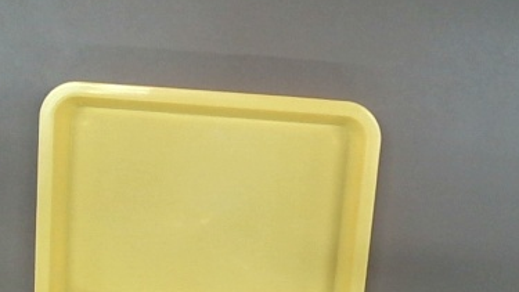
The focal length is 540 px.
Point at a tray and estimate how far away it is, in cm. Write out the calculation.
Position in the image: (206, 219)
Edge pixels: (37, 210), (371, 232)
Size in the image = √((371 − 37)² + (232 − 210)²) = 335 px
Actual size ≈ 33.5 cm
Distance = focal length × actual size ÷ size in the image = 540 × 33.5 ÷ 335 = 54.0 cm
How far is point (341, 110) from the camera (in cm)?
52.3
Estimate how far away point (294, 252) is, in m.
0.565
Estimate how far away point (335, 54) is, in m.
0.539
